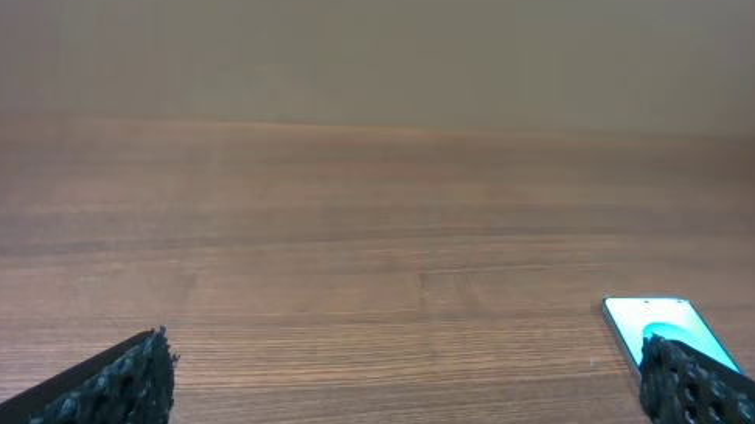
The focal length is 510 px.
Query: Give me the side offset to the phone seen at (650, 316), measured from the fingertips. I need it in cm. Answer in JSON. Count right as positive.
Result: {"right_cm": 16.7}
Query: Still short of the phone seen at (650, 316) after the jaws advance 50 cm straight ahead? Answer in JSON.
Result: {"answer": false}
